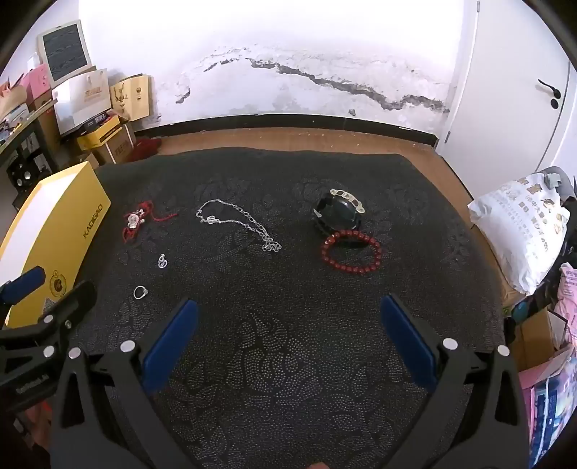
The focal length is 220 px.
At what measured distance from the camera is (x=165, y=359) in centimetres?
6.9

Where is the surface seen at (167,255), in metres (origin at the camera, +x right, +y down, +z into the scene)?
(-0.166, 0.025, 0.268)

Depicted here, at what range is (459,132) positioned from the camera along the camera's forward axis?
3.573 ft

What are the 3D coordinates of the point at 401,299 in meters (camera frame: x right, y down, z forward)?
(0.134, 0.075, 0.235)

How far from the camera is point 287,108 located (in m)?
1.357

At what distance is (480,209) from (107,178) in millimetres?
1152

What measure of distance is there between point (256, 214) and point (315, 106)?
1359mm

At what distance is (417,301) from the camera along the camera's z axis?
233 millimetres

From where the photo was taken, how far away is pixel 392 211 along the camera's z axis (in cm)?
32.9

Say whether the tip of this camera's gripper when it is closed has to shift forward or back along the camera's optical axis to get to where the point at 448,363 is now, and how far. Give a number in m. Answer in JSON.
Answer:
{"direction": "back", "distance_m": 0.077}

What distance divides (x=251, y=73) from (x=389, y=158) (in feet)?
4.041

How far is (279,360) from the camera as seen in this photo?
195mm

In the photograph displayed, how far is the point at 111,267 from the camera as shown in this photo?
0.249 meters

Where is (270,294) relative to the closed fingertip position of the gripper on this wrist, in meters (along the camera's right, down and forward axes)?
(-0.023, 0.028, 0.112)

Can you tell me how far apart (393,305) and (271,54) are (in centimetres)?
152.5

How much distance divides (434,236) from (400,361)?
0.676 ft

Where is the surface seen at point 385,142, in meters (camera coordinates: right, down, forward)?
(0.692, -0.683, 1.405)

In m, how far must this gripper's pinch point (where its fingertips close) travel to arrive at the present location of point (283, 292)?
0.117

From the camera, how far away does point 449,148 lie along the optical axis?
124.5 cm

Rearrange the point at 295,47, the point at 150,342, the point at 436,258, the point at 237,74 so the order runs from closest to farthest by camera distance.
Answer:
the point at 150,342
the point at 436,258
the point at 295,47
the point at 237,74

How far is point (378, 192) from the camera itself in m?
0.355

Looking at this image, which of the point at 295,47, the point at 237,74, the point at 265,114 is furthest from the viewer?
the point at 265,114

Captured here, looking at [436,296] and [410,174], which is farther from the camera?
[410,174]

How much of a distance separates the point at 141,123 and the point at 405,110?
2.055 m

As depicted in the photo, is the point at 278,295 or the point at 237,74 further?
the point at 237,74

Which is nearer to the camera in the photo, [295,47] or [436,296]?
[436,296]

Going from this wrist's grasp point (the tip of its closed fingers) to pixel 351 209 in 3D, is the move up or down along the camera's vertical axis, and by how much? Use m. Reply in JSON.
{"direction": "up", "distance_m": 0.072}
